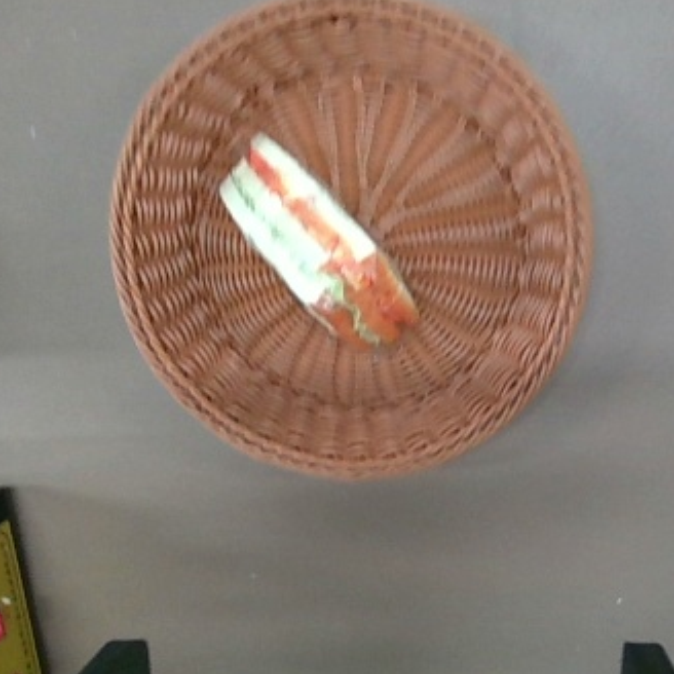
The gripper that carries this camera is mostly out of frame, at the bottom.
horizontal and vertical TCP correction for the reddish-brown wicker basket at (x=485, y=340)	1.5 in right and 1.2 in up
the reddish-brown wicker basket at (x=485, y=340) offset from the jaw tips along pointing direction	14.9 in
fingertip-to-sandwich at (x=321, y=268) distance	11.4 in
